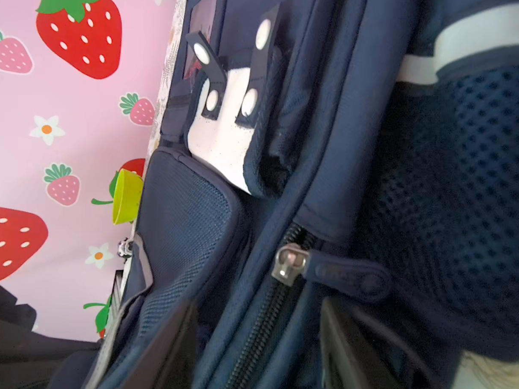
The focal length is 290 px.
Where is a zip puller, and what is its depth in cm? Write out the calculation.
Position in the image: (290, 263)
Edges: (275, 260), (391, 288)
Apparent size = sqrt((391 - 275)**2 + (288 - 260)**2) = 119 px
Actual size ~ 3.8 cm
Distance = focal length * actual size / apparent size = 290 * 3.8 / 119 = 9.3 cm
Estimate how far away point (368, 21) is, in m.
0.106
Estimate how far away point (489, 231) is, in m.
0.075
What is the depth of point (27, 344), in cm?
18.3
